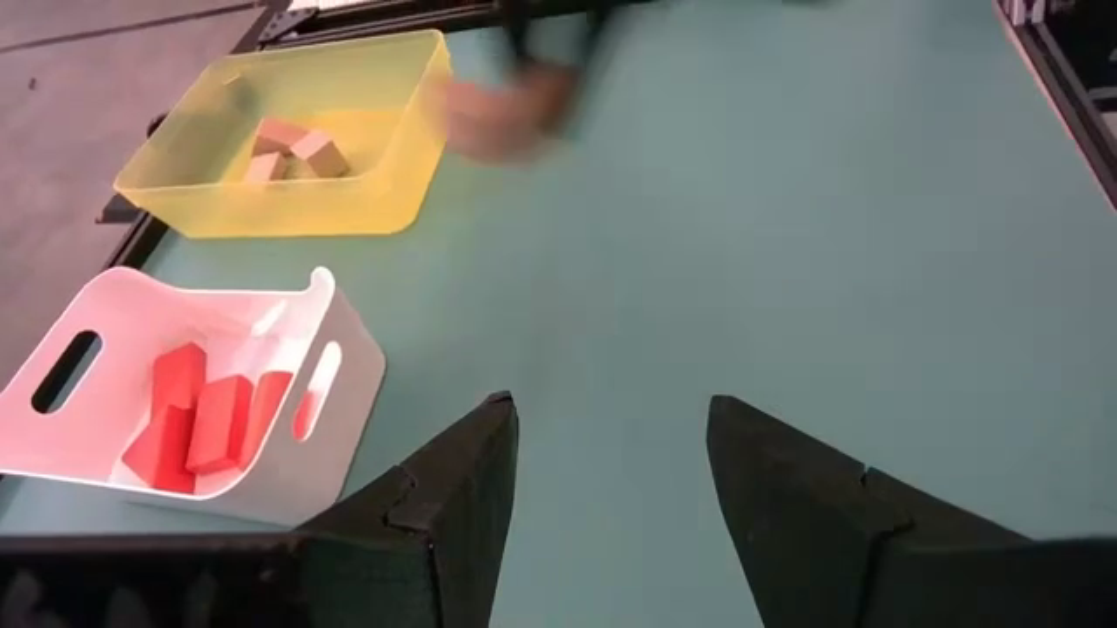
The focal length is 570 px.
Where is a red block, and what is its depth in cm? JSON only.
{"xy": [227, 393], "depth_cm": 37.8}
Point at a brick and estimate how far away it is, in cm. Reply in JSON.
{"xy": [316, 149], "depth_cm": 49.3}
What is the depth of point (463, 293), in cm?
40.5
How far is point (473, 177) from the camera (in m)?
0.474
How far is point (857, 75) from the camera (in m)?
0.445
